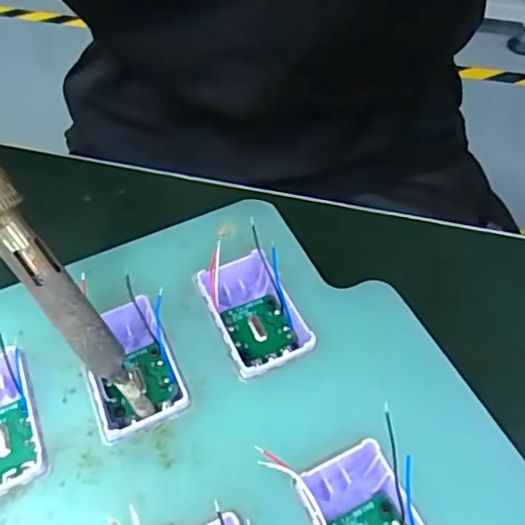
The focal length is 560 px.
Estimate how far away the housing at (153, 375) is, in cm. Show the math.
Endpoints: (102, 313), (150, 426)
Physical size ~ 2.9 cm
Size in the image = sqrt((150 - 102)**2 + (426 - 313)**2) = 123 px
Distance = focal length * physical size / size in the image = 560 * 2.9 / 123 = 13.2 cm
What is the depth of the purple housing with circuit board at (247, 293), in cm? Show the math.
Endpoints: (230, 261), (280, 366)
Physical size ~ 3.0 cm
Size in the image = sqrt((280 - 230)**2 + (366 - 261)**2) = 116 px
Distance = focal length * physical size / size in the image = 560 * 3.0 / 116 = 14.5 cm
